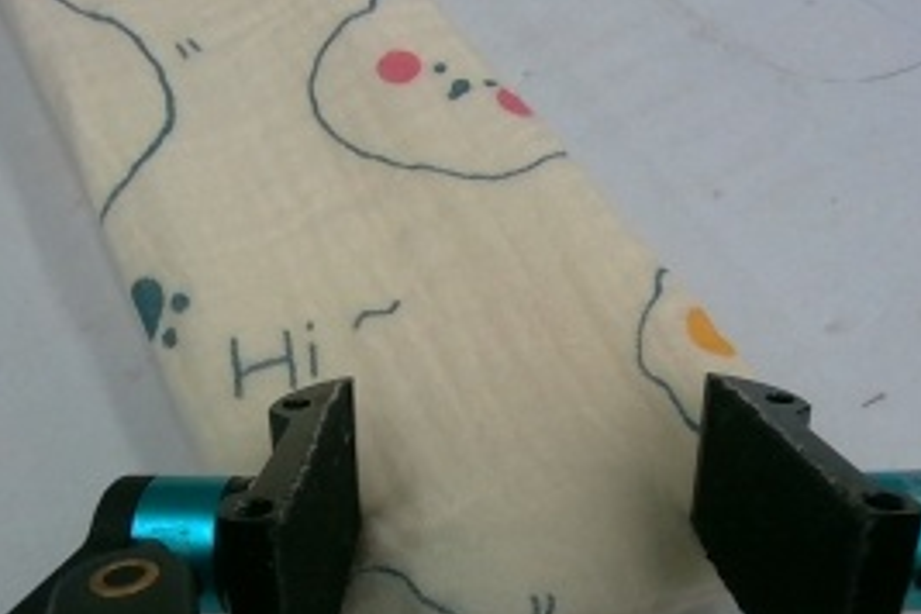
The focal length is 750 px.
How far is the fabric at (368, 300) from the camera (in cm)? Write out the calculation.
Physical span ≈ 7.4 cm
Endpoints: (173, 388), (598, 198)
Span in the image = √((598 - 173)² + (388 - 198)²) = 466 px
Distance from the camera = focal length · physical span / span in the image = 750 · 7.4 / 466 = 11.9 cm
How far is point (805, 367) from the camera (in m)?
0.124
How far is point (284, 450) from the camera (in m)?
0.079
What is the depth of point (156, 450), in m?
0.115
